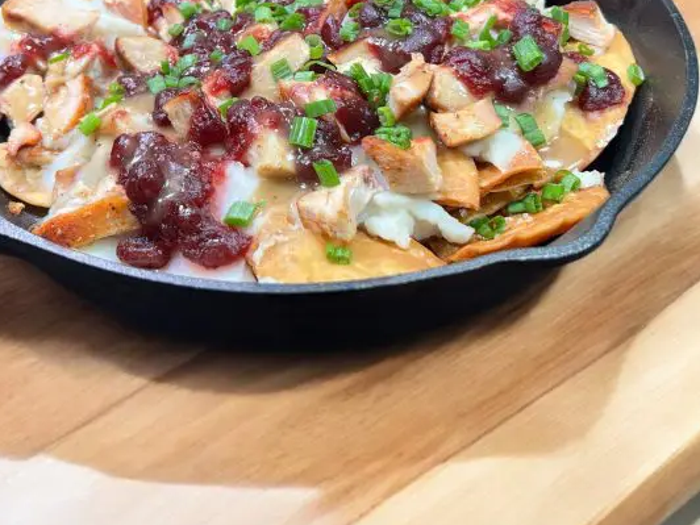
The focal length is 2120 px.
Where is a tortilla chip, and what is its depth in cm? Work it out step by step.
Location: (312, 261)
Edge pixels: (251, 250), (440, 263)
Size in pixels = sqrt((440 - 251)^2 + (263 - 250)^2) = 189 px
True size: about 7.3 cm
Distance = focal length * true size / size in pixels = 2120 * 7.3 / 189 = 81.9 cm
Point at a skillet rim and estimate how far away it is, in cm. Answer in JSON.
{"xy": [511, 255], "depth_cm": 77.1}
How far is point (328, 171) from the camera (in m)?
0.838
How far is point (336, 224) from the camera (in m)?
0.824
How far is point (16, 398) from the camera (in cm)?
83.9
